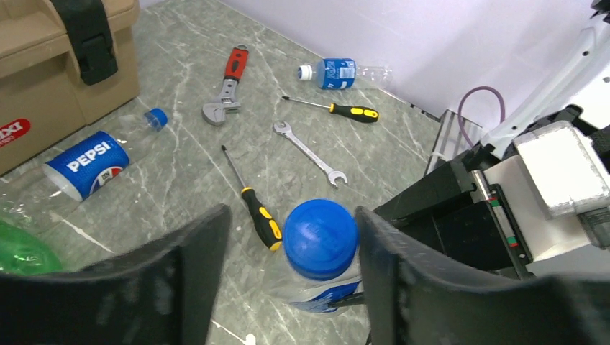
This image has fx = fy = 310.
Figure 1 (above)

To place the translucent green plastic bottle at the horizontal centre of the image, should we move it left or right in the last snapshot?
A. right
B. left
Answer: A. right
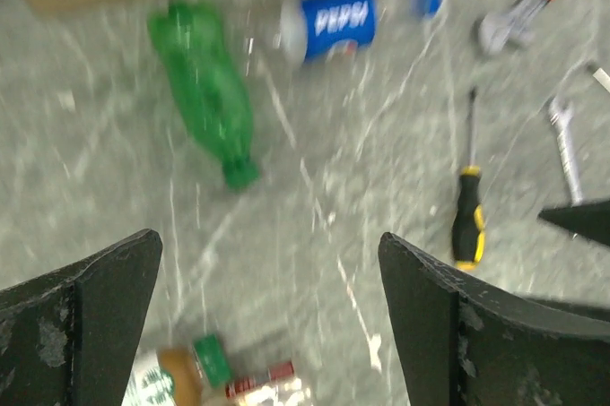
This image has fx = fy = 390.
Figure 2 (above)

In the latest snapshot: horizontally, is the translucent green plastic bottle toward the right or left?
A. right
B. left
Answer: B. left
